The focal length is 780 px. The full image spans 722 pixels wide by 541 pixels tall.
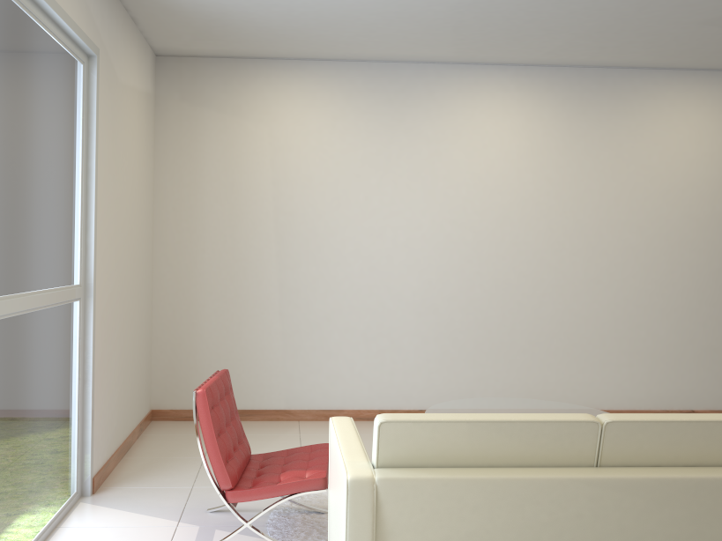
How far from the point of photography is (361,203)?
6.90 metres

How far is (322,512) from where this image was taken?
14.6 ft

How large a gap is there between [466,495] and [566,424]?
423mm

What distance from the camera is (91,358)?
4.65 meters

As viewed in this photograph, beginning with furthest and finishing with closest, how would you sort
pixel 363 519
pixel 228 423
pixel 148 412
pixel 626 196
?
pixel 626 196 > pixel 148 412 > pixel 228 423 > pixel 363 519

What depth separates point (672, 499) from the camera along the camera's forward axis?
273 cm

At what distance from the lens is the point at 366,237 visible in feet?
22.7

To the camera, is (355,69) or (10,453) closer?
(10,453)

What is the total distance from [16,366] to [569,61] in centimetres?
532

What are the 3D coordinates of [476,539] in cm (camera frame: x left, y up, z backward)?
(-39, -91, -270)

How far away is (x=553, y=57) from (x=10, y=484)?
5.41 meters

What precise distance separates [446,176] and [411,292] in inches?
42.7

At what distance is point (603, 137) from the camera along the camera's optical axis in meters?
7.10

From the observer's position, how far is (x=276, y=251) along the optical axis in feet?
22.4

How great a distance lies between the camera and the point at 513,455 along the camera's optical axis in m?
2.75

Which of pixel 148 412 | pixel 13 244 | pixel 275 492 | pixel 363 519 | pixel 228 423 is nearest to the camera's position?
pixel 363 519

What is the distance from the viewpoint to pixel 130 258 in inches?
225

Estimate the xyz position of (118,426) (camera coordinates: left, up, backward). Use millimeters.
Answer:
(1696, -1088, -5431)

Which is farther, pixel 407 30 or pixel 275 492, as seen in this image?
pixel 407 30

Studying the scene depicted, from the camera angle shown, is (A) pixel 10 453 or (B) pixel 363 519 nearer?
(B) pixel 363 519

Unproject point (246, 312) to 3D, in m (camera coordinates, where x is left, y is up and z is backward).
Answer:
(1.01, -0.37, -6.83)

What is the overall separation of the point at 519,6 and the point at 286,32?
70.4 inches

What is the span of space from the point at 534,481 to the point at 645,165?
5.17 meters
